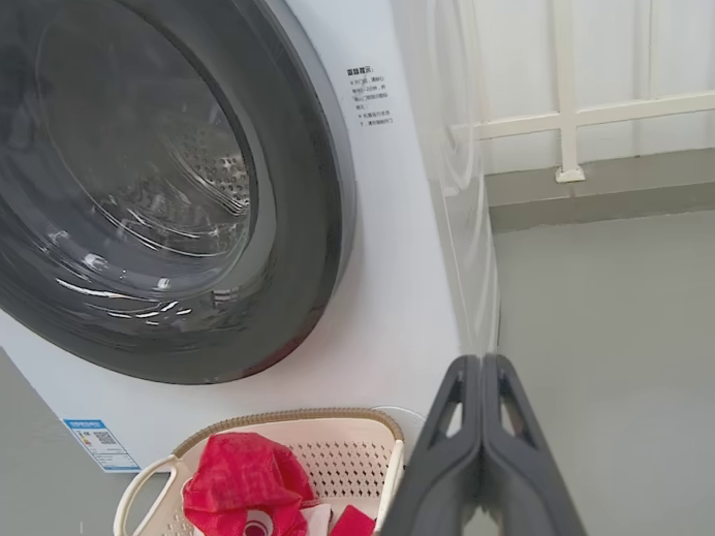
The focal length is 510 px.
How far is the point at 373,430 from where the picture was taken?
61.2cm

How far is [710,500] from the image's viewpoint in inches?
19.86

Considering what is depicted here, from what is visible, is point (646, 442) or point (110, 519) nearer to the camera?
point (646, 442)

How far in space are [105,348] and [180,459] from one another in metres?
0.155

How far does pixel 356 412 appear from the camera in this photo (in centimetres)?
62.0

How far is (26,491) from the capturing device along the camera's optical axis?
2.971ft

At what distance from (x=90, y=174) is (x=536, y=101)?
1.070 metres

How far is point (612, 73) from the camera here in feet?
4.107

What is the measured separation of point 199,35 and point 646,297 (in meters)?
0.834

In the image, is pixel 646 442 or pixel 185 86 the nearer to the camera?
pixel 185 86

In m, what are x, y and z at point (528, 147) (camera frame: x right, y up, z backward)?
(0.468, 0.337, -1.389)

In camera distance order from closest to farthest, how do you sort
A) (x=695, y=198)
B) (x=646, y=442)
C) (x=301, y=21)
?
1. (x=301, y=21)
2. (x=646, y=442)
3. (x=695, y=198)

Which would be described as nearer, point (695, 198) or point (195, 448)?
point (195, 448)

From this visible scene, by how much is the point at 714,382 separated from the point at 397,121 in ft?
1.993

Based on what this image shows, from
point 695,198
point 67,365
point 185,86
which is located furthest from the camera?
point 695,198

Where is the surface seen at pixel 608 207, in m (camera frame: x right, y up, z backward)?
(0.619, 0.159, -1.201)

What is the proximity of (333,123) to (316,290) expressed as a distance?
150 mm

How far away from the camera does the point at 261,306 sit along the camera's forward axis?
1.754 feet

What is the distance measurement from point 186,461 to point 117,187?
1.075ft

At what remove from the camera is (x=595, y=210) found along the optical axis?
1215mm

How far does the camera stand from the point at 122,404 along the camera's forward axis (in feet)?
2.430

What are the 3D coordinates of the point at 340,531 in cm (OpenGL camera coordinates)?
(-2.3, -30.9, -58.0)

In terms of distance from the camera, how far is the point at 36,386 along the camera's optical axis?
0.772 meters
